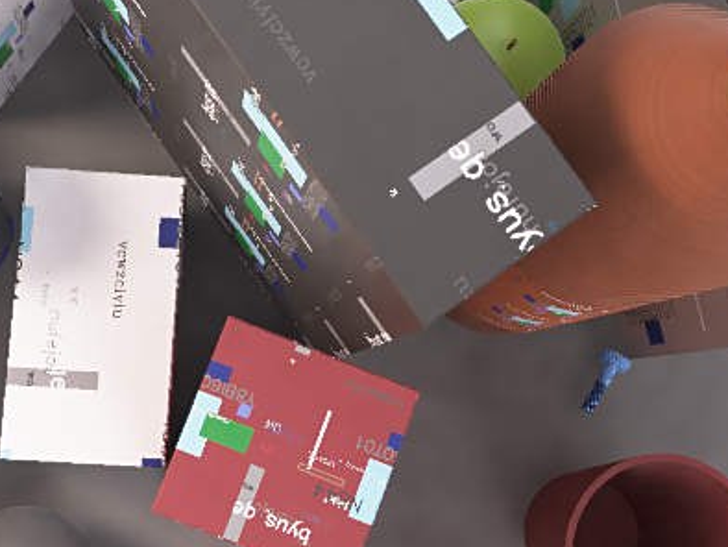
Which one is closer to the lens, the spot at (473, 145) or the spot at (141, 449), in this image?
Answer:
the spot at (473, 145)
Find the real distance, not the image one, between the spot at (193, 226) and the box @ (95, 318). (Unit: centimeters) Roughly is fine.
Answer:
10 cm
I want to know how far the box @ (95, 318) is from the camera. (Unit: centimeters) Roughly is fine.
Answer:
49 cm
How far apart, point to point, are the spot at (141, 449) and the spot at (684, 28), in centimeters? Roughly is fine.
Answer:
27 cm
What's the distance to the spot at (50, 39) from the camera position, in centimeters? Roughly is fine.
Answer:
58 cm
